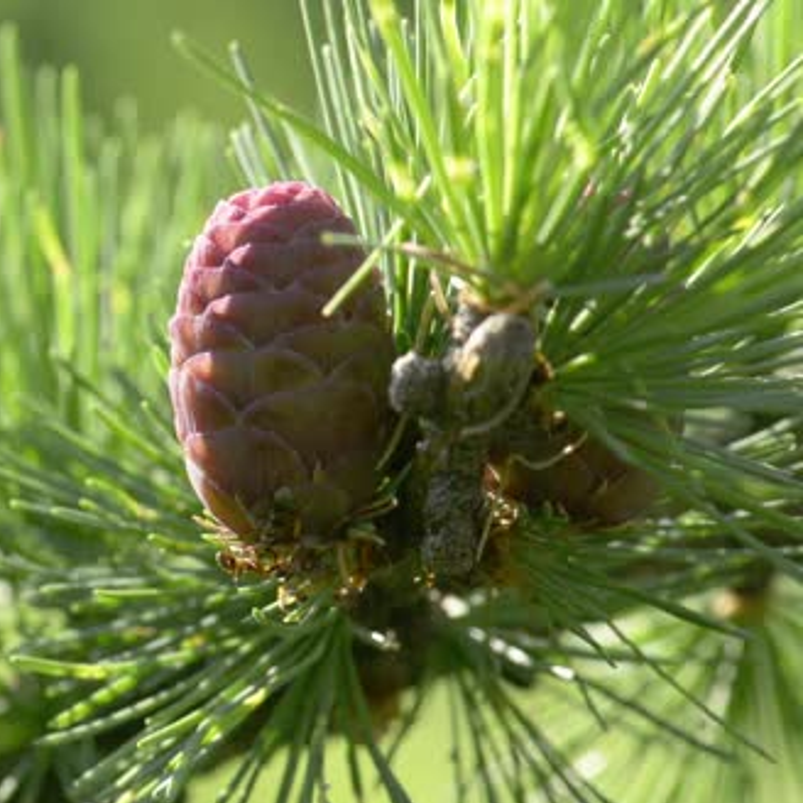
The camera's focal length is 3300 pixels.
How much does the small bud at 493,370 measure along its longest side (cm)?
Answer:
About 1.0 centimeters.
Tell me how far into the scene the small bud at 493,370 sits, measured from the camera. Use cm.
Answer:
About 27.5 centimeters.
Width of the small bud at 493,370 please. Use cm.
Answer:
About 0.6 centimeters.
